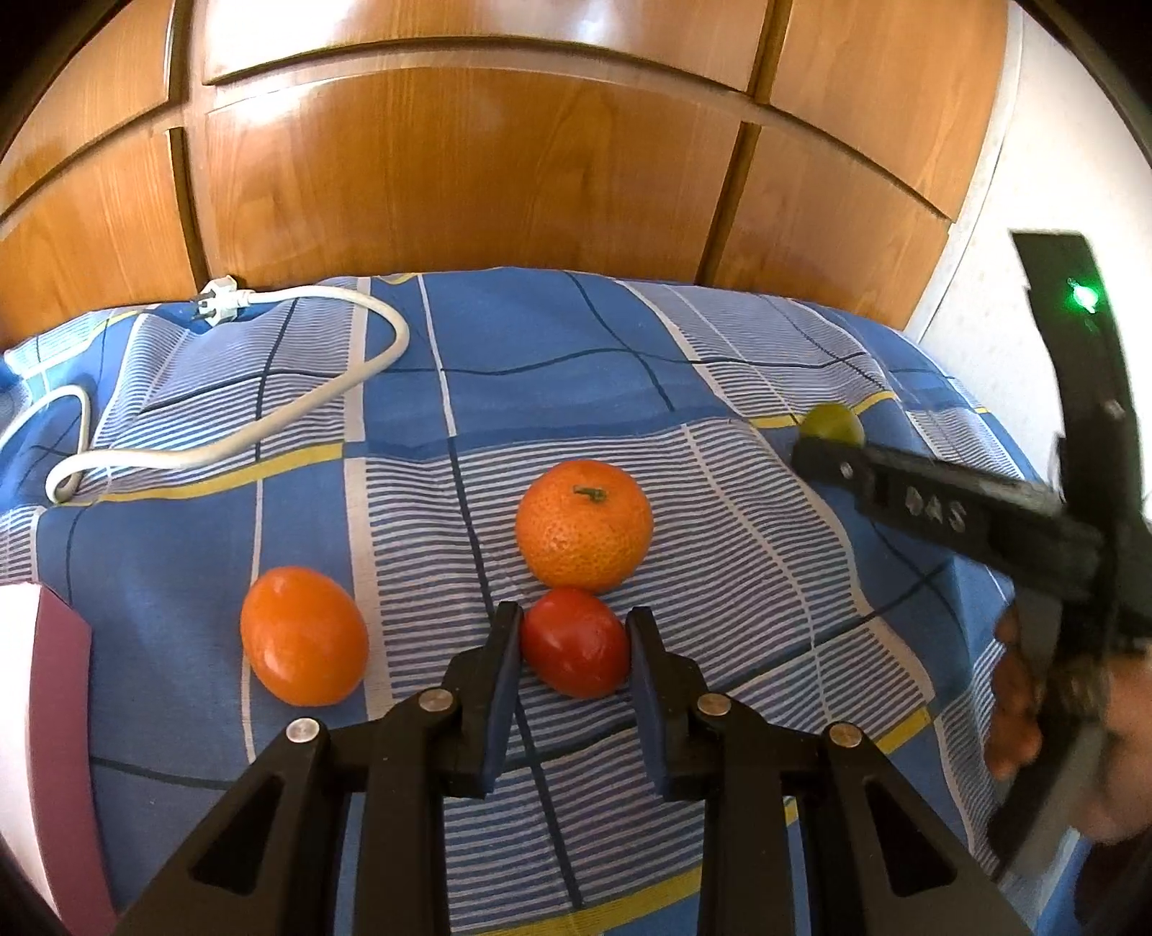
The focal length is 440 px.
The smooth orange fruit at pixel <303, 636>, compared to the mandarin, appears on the left side in the image.
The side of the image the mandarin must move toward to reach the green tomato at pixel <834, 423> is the right.
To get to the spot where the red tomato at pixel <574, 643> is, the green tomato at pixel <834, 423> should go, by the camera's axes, 11.7 cm left, 7.0 cm down and 6.7 cm back.
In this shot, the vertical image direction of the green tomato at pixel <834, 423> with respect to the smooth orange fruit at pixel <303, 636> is up.
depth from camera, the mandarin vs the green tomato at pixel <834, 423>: closer
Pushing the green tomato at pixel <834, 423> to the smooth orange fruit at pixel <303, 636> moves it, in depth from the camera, closer
